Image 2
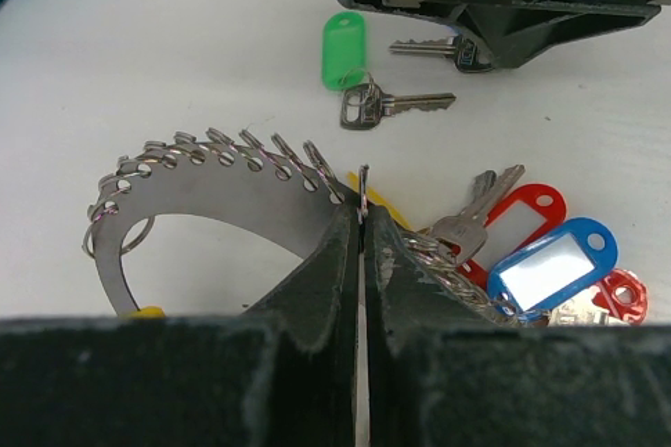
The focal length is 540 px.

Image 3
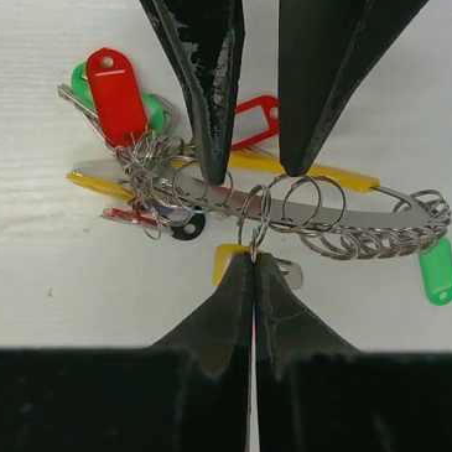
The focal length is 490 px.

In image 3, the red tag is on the left.
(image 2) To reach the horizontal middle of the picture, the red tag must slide left.
